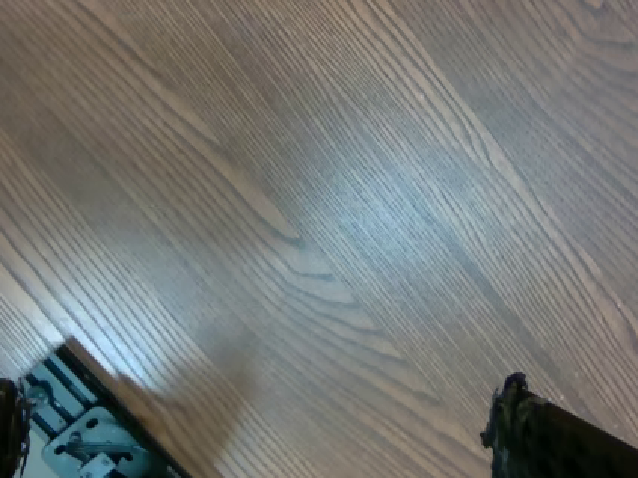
**Question:** Can you tell me which is farther away, pixel [192, 106] or pixel [5, 472]?
**Answer:** pixel [192, 106]

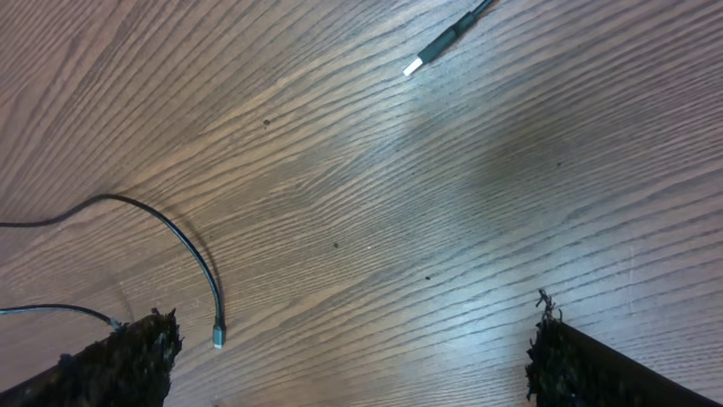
**Question:** Can you tell me which is farther away, pixel [210, 285] or pixel [613, 128]?
**Answer:** pixel [210, 285]

